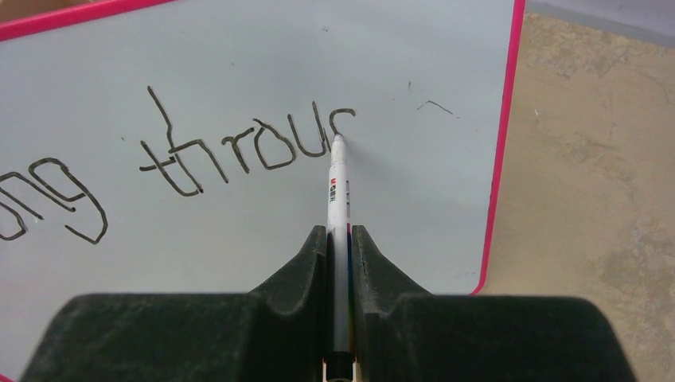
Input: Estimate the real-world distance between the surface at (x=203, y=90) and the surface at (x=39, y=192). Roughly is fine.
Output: I get 11 cm.
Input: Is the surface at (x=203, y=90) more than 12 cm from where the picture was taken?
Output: Yes
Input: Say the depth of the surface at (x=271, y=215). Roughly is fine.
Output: Around 23 cm.
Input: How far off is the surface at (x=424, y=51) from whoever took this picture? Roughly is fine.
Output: 18 cm.
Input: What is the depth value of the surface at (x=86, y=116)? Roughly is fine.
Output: About 17 cm from the camera.
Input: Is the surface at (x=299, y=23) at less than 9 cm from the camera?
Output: No
